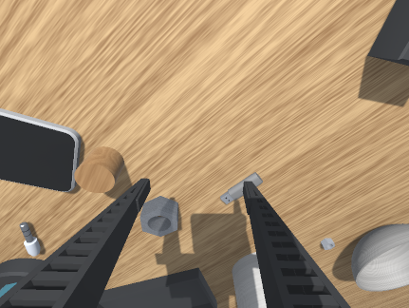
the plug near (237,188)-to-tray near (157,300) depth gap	13.0cm
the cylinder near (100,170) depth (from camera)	17.3cm
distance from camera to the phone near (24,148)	18.1cm
